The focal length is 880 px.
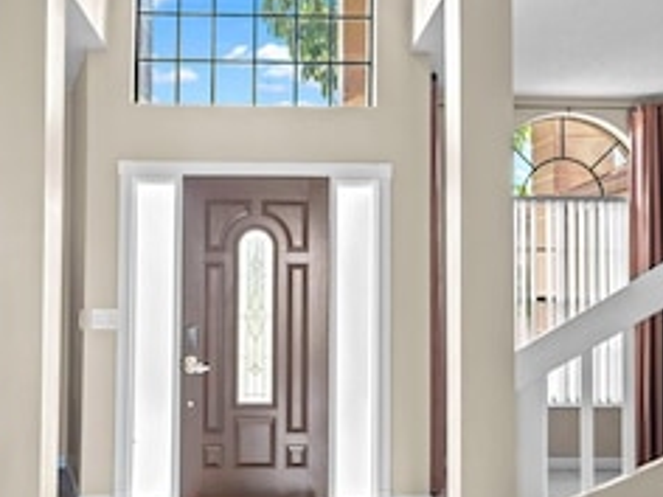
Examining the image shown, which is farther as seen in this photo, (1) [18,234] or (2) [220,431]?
(2) [220,431]

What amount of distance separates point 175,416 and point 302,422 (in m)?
0.78

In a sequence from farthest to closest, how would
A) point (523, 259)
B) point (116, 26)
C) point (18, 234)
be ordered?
1. point (523, 259)
2. point (116, 26)
3. point (18, 234)

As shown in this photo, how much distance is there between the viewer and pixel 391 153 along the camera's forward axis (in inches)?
214

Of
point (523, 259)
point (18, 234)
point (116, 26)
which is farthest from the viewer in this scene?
point (523, 259)

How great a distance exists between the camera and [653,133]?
22.3 ft

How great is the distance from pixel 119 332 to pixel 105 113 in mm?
1331

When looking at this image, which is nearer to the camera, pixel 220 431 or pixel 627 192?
pixel 220 431

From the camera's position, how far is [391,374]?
535cm

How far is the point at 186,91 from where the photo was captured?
220 inches

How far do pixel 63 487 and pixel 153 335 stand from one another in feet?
4.37

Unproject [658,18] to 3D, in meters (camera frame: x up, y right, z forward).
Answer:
(1.27, 1.79, 4.98)

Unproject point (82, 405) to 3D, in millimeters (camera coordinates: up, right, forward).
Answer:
(-953, -1512, 5272)

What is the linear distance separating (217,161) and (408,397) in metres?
1.85

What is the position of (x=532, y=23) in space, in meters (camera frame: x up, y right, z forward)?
(1.27, 1.12, 5.06)

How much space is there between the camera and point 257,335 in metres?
5.44

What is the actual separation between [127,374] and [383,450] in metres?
1.61

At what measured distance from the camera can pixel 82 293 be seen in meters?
5.37

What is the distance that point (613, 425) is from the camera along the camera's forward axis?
696 cm

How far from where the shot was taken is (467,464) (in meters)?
3.53

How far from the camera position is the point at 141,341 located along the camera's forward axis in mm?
5354

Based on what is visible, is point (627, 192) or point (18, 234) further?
point (627, 192)

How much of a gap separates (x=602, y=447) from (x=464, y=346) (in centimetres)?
392
